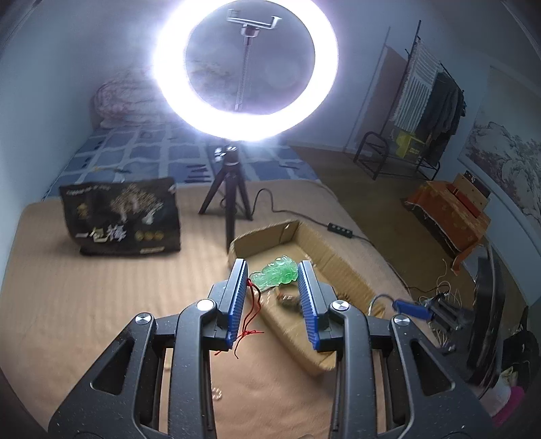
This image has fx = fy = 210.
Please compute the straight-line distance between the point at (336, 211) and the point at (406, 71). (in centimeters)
Straight line: 170.9 centimeters.
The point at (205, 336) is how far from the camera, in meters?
Close to 0.063 meters.
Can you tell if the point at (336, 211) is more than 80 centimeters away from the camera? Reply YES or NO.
NO
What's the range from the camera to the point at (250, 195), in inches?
Depth: 22.2 inches.
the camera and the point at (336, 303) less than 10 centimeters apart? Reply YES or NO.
YES
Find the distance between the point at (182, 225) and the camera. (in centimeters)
It's about 42.8 centimeters away.
